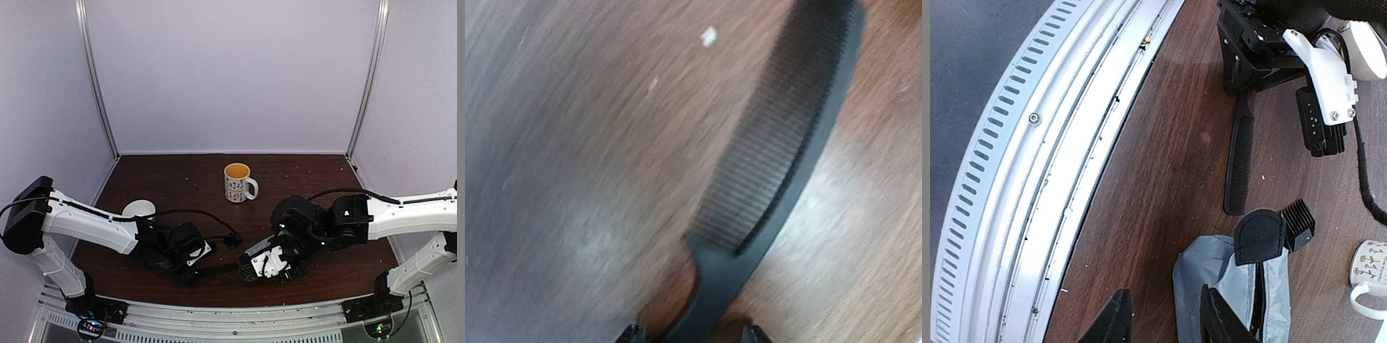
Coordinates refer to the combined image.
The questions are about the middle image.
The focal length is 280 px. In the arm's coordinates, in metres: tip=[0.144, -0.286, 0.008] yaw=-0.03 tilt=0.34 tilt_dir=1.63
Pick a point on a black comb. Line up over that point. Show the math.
Black comb: at (785, 141)
Spot straight below the gripper: (694, 337)
Error right in the picture ≈ 0.028 m
Error up in the picture ≈ 0.069 m
Picture right, in the arm's axes = (cos(yaw), sin(yaw)) = (cos(-0.03), sin(-0.03)) = (1.000, -0.030)
Picture up, in the arm's axes = (-sin(yaw), cos(yaw)) = (0.030, 1.000)
Move = error right × picture right + error up × picture up = 0.028 × (1.000, -0.030) + 0.069 × (0.030, 1.000) = (0.030, 0.068) m
Goal = tip + move = (0.144, -0.286) + (0.030, 0.068) = (0.174, -0.218) m
Distance to move = √(0.030² + 0.068²) = 0.074 m
Lined up to begin with (within 0.02 m)? 0.074 ≥ 0.02, so no
